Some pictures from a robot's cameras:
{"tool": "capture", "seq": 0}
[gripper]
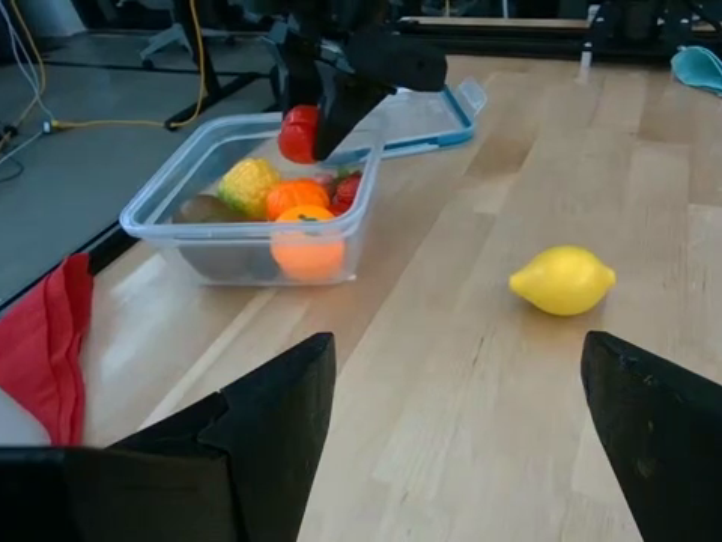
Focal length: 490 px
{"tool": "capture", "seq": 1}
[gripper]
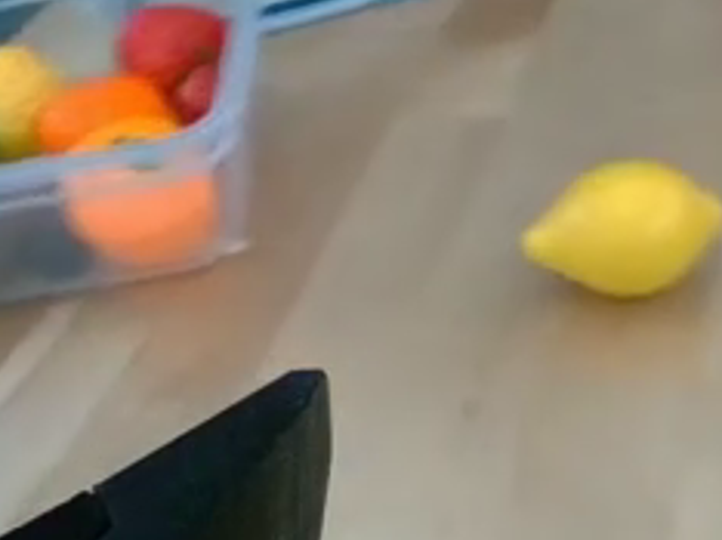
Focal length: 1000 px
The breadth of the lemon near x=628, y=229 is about 1.9 inches.
